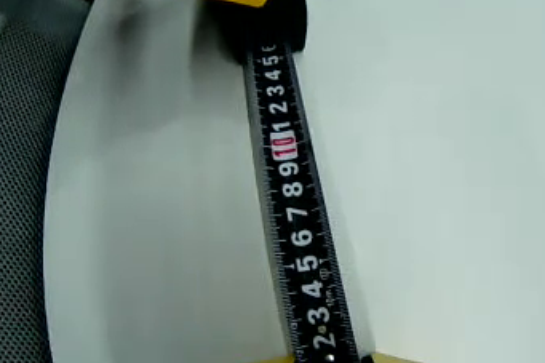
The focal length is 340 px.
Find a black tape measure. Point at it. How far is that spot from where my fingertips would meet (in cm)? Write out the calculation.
Where the fingertips would meet: pixel (334, 353), depth ≈ 12.5 cm
Black tape measure: pixel (306, 271), depth ≈ 12.2 cm
Forward = object depth − fingertip depth = 12.2 − 12.5 = -0.3 cm
Right of the fingertips ≈ -1.1 cm
Down from the fingertips ≈ -3.5 cm
Total distance = √(forward² + right² + down²) = √((-0.3)² + (-1.1)² + (-3.5)²) = 3.7 cm
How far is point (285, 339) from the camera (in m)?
0.129
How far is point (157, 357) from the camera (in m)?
0.128
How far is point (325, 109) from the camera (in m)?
0.159
